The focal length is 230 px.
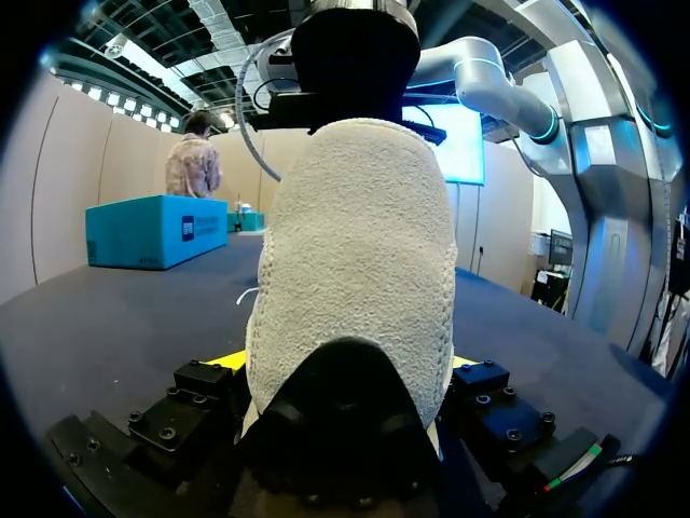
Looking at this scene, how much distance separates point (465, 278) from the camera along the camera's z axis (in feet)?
1.344

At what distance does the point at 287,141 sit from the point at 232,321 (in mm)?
2404

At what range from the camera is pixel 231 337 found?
0.559 ft

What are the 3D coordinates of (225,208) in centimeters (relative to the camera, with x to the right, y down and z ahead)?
(-37.1, -17.5, 64.1)

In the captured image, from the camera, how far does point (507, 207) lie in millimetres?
2033

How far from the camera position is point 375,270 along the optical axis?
0.179 feet

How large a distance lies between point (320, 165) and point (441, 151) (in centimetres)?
175.8

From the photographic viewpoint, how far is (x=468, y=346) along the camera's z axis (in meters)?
0.171

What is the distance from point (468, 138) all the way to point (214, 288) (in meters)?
1.764

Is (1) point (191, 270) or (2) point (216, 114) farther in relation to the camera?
(2) point (216, 114)

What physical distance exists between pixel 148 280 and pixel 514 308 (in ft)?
1.860

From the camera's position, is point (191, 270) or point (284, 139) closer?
point (191, 270)

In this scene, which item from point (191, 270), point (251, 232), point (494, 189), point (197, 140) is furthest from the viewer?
point (494, 189)

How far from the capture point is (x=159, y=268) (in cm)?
32.6

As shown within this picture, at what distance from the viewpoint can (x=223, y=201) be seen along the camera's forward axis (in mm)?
618

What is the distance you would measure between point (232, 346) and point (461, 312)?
250mm

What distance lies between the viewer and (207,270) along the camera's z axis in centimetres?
36.0

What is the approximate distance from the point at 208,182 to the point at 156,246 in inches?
44.43

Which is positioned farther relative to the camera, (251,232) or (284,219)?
(251,232)

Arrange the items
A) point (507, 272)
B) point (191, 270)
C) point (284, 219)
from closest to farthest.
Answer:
point (284, 219) < point (191, 270) < point (507, 272)

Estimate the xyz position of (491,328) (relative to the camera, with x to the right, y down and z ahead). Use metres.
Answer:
(0.160, 0.070, 0.202)

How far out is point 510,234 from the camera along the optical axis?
6.883 feet

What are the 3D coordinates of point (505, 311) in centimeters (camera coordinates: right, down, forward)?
(21.8, 6.3, 24.6)
